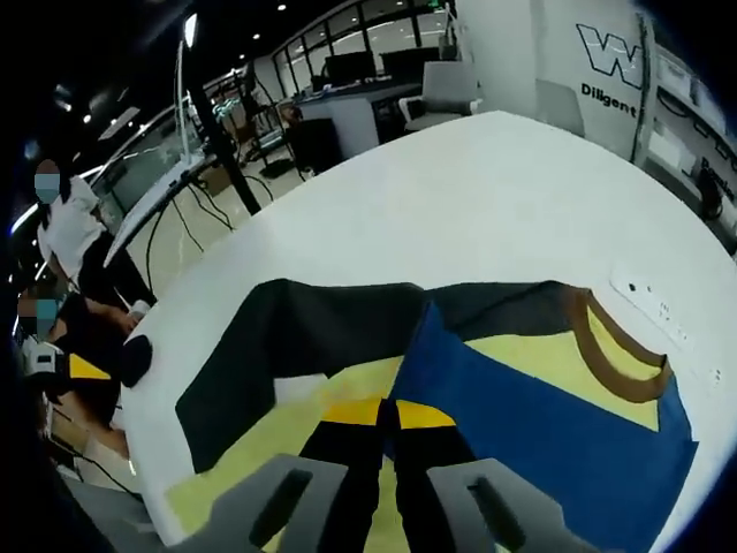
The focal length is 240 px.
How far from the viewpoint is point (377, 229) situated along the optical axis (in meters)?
0.264

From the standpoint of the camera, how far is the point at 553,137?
1.394 ft

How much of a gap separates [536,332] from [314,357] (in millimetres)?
171

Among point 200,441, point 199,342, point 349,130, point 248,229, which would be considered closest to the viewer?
point 200,441

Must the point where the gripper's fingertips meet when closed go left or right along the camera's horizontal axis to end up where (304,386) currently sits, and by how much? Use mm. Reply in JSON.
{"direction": "left", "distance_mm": 70}

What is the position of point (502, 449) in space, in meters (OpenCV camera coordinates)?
(0.074, 0.099, 0.111)

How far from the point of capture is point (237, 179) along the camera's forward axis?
0.486m

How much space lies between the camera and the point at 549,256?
201 mm

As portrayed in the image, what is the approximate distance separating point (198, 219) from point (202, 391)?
3421mm

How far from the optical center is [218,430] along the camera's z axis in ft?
0.473

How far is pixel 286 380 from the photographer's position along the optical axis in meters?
0.171

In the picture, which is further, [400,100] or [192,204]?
[192,204]

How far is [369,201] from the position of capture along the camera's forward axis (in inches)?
12.03

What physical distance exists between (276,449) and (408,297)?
15.2 centimetres

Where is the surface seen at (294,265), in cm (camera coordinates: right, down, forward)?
(-9.5, -2.5, 25.2)

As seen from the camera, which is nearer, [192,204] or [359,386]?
[359,386]

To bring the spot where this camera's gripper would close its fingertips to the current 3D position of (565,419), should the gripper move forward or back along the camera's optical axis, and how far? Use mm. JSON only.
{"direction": "back", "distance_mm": 18}

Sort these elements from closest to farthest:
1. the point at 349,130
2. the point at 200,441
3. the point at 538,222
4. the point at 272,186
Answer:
the point at 200,441
the point at 538,222
the point at 349,130
the point at 272,186

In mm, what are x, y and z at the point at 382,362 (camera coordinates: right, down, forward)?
(1, 53, 167)

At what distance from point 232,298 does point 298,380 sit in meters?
0.140

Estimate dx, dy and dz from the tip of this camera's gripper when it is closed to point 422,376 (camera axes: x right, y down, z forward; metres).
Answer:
(0.013, -0.003, 0.010)

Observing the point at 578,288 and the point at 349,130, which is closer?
the point at 578,288

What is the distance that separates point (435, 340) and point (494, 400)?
5.7cm

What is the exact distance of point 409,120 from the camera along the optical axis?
154.5cm

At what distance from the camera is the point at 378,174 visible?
352 millimetres

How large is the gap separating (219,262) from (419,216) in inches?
11.13

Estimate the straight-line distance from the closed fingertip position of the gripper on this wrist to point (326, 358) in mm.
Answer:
71
